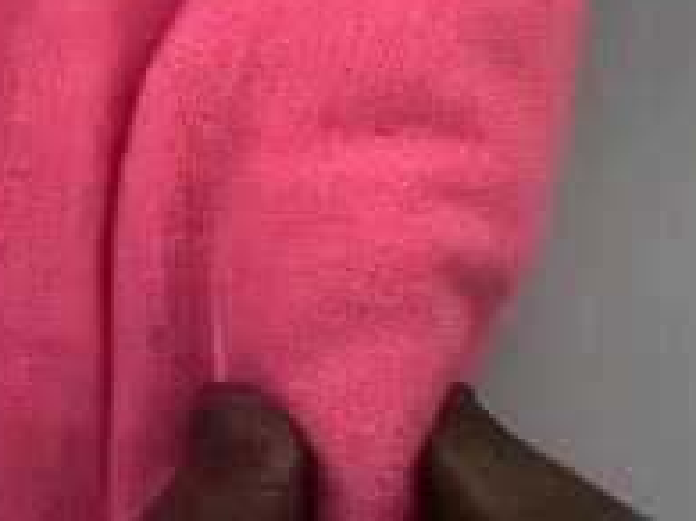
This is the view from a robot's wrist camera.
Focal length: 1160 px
The z-distance from the camera to the spot at pixel (x=73, y=258) is 126 mm.
Of the spot at pixel (x=137, y=101) and the spot at pixel (x=469, y=55), the lower depth value goes to the spot at pixel (x=469, y=55).
Measured from the camera, the spot at pixel (x=551, y=33) is 112 mm away.
Relative to the camera, the spot at pixel (x=380, y=5) sits at a depth of 107 mm.
The vector from the spot at pixel (x=180, y=412) to the spot at pixel (x=469, y=55) has a length of 43 mm.
From the look of it, the spot at pixel (x=180, y=412) is 111 mm from the camera.
The distance from the spot at pixel (x=73, y=258) to the spot at pixel (x=137, y=101) is 19 mm.
